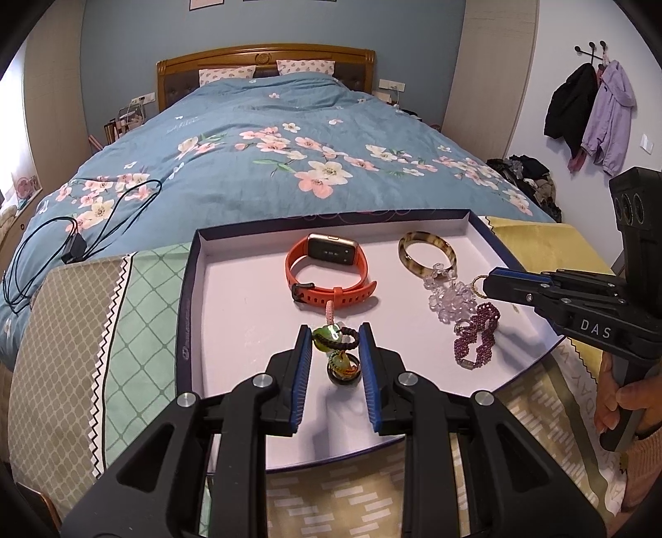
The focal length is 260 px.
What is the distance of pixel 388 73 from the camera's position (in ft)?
5.75

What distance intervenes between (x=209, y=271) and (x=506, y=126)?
2191 millimetres

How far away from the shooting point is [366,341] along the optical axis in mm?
104

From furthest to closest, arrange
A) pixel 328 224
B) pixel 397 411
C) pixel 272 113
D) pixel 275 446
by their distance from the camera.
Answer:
pixel 272 113 → pixel 328 224 → pixel 275 446 → pixel 397 411

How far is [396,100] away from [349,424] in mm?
2512

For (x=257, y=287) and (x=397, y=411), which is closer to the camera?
(x=397, y=411)

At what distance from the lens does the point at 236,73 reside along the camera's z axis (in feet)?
4.42

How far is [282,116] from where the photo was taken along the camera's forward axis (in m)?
0.82

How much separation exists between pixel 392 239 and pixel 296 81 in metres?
1.70

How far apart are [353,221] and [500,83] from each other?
7.285 feet

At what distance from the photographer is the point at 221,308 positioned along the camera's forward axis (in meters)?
0.18

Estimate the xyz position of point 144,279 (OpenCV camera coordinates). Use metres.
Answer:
(-0.174, 0.012, 0.187)

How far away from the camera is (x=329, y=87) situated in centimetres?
140.3

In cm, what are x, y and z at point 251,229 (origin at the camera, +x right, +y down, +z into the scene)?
(-7.2, -3.3, 21.4)

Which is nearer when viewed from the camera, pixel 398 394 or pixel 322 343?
pixel 398 394

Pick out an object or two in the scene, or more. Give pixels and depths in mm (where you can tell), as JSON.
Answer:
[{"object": "shallow white tray", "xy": [231, 315], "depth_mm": 177}, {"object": "dark ring", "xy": [343, 368]}, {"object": "black charger cable", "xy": [74, 245]}, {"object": "blue floral duvet", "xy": [269, 157], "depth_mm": 481}, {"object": "green-bead cord bracelet", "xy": [331, 334]}, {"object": "tortoiseshell bangle", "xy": [426, 252]}]

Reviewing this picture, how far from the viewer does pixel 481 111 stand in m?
1.62

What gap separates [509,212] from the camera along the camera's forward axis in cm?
54.4
